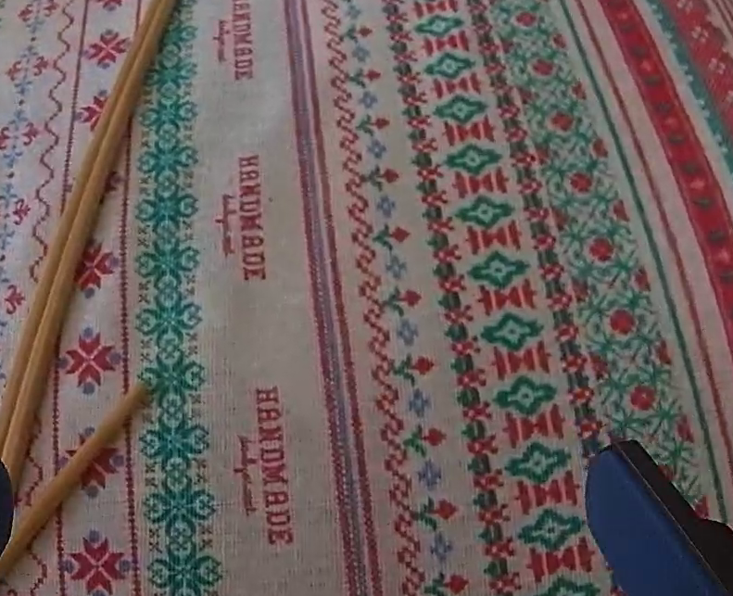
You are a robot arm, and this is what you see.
The estimated distance from the surface at (x=504, y=500) to the surface at (x=176, y=282) is one hundred nine millimetres.
The surface at (x=147, y=573) sits one hundred sixty-two millimetres from the camera.
In this image, the depth of the surface at (x=176, y=282) is roughly one hundred ninety-two millimetres.
Measured from the camera, the closer of the surface at (x=714, y=22) and the surface at (x=710, y=477) is the surface at (x=710, y=477).
The camera's distance to the surface at (x=49, y=480) comes out to one hundred seventy millimetres.
The image puts the surface at (x=504, y=500) at a depth of one hundred sixty-eight millimetres.
